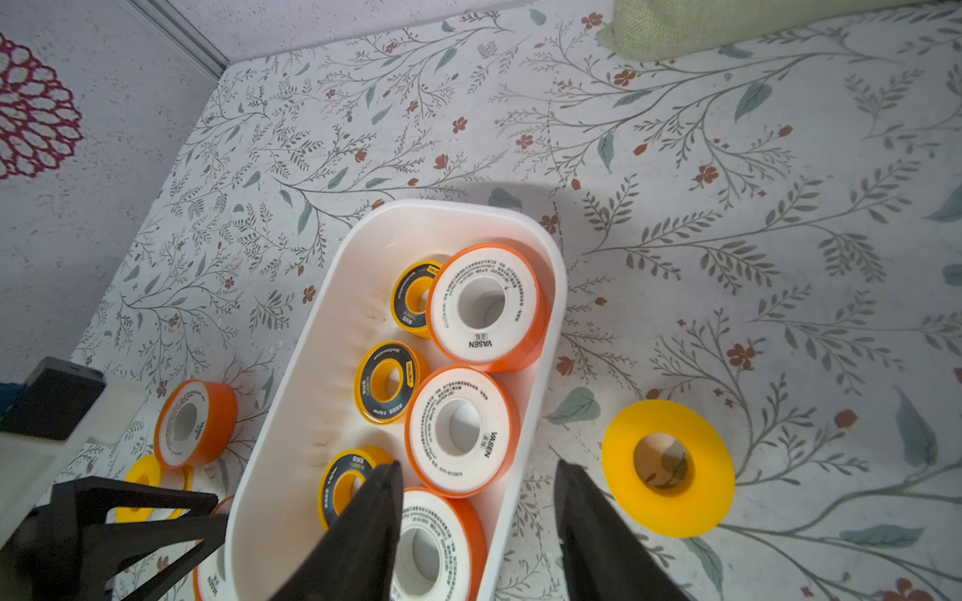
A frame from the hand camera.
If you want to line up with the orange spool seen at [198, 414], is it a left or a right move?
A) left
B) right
A) left
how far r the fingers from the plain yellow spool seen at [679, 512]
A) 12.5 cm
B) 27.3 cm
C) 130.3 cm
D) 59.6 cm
A) 12.5 cm
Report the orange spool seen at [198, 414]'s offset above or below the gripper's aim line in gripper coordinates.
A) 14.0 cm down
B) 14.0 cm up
A) 14.0 cm down
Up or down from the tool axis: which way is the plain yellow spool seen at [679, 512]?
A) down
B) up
A) down
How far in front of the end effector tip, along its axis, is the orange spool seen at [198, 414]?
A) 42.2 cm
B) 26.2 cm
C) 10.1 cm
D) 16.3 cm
D) 16.3 cm
